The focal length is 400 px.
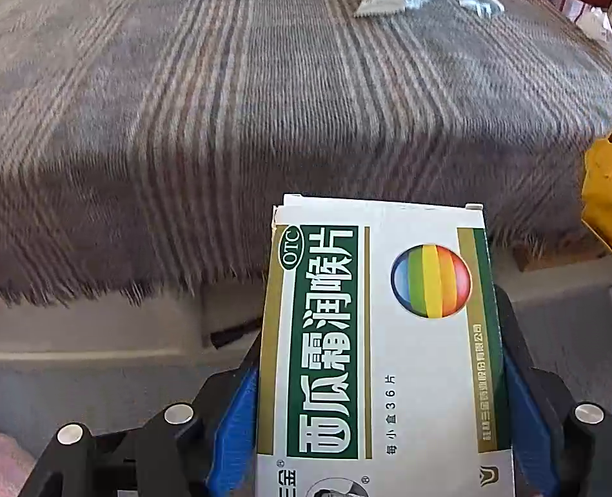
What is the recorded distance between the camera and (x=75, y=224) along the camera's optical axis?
0.218 meters

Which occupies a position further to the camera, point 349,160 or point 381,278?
point 349,160

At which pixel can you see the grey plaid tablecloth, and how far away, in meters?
(224,78), 0.219 meters

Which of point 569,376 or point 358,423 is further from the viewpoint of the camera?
point 569,376

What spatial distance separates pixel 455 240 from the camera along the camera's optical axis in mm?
109

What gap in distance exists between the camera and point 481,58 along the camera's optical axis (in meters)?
0.246

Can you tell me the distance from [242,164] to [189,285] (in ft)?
0.424

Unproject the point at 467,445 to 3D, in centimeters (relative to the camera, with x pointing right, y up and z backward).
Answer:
(3.7, -4.8, -8.2)

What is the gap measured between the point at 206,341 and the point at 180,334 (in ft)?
0.136

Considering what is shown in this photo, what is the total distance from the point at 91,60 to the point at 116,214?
129 mm

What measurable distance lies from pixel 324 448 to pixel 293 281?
45mm

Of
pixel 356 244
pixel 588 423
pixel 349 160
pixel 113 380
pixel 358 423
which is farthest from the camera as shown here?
pixel 113 380

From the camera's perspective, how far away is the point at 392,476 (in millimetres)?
81

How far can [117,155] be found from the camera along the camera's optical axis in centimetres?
19.0

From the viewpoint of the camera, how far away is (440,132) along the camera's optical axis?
203mm

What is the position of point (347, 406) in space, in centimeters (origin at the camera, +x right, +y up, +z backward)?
(0.9, -3.8, -9.1)

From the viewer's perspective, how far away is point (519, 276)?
0.535 metres

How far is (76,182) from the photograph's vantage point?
0.194 meters
